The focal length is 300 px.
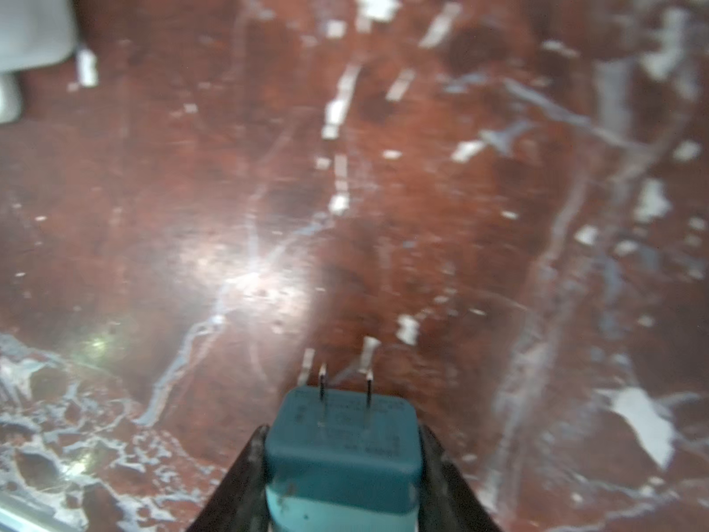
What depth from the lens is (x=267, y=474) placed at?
75 millimetres

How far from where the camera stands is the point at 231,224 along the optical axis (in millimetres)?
90

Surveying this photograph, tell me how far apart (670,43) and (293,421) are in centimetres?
12.3

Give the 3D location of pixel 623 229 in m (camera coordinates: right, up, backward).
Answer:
(0.069, 0.009, -0.081)

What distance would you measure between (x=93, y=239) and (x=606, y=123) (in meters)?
0.150

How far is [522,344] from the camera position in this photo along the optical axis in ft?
0.297

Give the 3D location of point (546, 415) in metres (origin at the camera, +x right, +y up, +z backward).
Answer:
(0.058, -0.043, -0.095)

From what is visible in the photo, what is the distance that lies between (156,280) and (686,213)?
150 mm

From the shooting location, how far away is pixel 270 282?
93 millimetres

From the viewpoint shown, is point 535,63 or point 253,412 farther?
point 253,412

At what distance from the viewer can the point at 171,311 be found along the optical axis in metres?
0.098

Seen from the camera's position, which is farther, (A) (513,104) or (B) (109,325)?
(B) (109,325)

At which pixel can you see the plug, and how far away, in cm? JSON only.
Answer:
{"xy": [339, 460], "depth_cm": 7.3}

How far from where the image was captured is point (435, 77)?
7.6 cm

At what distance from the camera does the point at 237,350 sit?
3.92 inches

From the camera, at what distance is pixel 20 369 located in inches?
4.36

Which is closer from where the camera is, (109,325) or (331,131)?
(331,131)

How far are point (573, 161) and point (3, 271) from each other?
184 mm
